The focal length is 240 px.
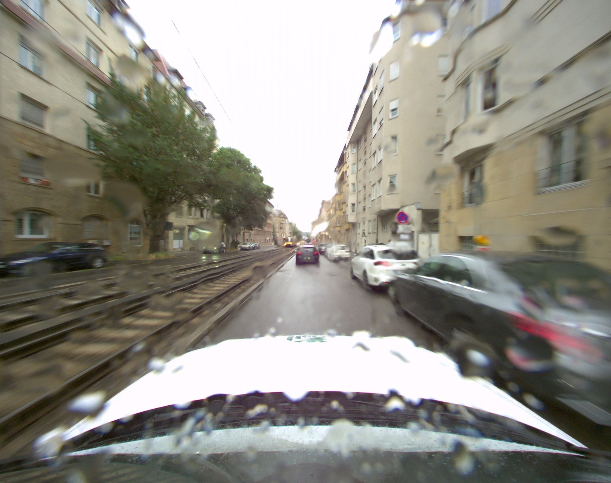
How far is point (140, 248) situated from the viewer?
23890 mm

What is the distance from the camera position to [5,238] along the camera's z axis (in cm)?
1302

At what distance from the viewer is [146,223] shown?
65.0ft

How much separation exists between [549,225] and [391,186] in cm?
1194

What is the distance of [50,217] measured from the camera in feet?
50.8

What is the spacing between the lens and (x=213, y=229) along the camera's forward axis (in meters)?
42.1

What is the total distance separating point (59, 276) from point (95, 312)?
27.1 ft

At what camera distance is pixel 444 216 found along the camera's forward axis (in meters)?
11.6

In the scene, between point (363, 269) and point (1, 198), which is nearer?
point (363, 269)

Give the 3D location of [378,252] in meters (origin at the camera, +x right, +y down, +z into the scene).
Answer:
(2.27, 0.34, 7.64)

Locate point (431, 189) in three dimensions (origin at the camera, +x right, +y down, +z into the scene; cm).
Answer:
(884, -359, 1732)

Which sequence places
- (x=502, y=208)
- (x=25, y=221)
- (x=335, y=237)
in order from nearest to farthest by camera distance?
(x=502, y=208) → (x=25, y=221) → (x=335, y=237)

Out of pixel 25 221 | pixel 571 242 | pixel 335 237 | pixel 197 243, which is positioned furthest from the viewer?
pixel 335 237

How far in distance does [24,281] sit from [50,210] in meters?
8.89

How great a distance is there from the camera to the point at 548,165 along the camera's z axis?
7.28m

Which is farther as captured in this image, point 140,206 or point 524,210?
point 140,206

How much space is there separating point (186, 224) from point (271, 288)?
28.7 metres

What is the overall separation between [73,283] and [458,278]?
36.0 feet

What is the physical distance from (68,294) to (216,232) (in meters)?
37.7

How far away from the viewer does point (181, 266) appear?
14913 mm

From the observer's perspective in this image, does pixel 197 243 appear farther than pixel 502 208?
Yes

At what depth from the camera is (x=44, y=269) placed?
10.8 m

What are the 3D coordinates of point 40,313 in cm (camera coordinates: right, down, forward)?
(-632, 169, 573)
